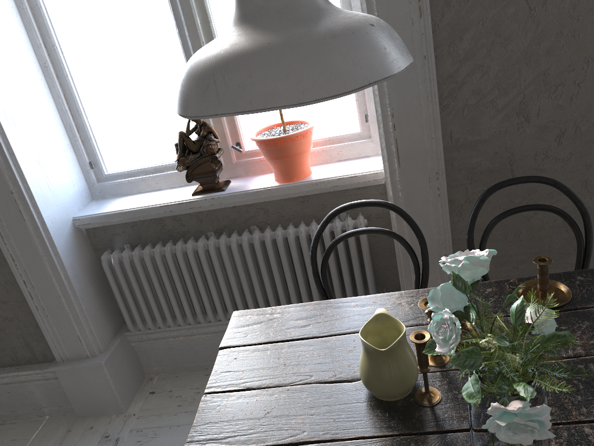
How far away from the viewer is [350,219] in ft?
6.88

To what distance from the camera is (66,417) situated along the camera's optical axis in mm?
2421

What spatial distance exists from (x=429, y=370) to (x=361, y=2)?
1139mm

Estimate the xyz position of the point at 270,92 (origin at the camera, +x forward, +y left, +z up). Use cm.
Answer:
(65, 6, 17)

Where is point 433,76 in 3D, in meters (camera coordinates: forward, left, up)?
(1.66, -0.37, 0.47)

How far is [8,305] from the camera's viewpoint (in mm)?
2225

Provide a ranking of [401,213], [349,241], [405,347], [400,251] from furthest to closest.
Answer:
[349,241] > [400,251] > [401,213] > [405,347]

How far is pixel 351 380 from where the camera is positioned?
48.8 inches

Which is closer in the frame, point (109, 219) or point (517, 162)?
point (517, 162)

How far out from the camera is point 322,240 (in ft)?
7.31

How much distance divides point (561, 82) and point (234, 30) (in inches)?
52.2

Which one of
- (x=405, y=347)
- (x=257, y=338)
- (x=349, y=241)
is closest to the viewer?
(x=405, y=347)

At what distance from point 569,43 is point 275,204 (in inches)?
48.1

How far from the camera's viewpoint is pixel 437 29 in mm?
1637

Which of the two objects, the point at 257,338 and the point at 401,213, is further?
the point at 401,213

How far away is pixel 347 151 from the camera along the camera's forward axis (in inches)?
86.8

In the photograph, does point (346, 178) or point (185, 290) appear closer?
point (346, 178)

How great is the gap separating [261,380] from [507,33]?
1284 mm

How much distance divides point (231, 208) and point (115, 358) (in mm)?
892

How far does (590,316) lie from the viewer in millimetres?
1280

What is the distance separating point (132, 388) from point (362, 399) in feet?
5.49

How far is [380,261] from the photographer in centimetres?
225

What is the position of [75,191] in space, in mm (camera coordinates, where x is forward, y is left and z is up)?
(2256, 1072, 139)
